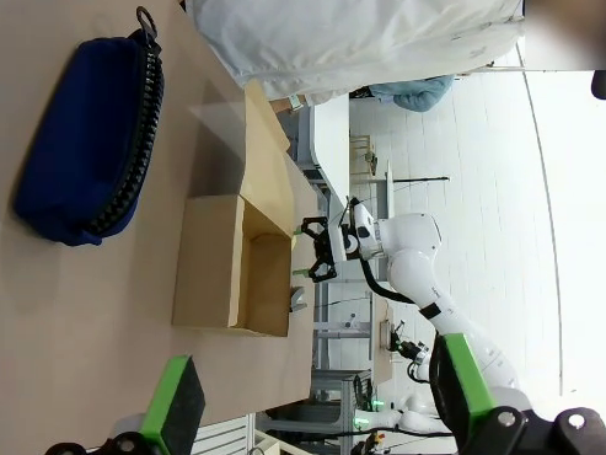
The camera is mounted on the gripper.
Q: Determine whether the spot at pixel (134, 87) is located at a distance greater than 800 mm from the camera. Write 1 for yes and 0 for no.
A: 0
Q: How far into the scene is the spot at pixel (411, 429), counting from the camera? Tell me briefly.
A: Around 2374 mm.
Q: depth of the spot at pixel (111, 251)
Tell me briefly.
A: Around 463 mm.
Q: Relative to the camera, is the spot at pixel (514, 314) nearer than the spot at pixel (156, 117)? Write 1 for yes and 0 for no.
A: 0
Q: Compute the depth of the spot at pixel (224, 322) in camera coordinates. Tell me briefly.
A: Approximately 553 mm.
